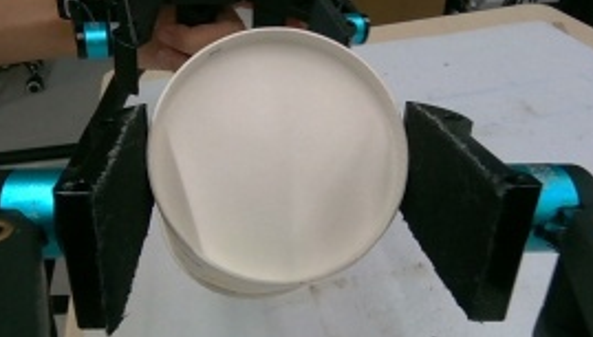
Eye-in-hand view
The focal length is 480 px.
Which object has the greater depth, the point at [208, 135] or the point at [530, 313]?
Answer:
The point at [530, 313]
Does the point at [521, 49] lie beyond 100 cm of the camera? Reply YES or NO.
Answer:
NO
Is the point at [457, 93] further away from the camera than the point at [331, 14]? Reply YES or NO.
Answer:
YES
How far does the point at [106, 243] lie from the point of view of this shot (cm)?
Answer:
Roughly 7.3 cm
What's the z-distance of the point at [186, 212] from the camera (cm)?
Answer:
Roughly 9.5 cm
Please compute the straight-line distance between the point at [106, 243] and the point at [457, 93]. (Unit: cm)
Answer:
Roughly 44.9 cm
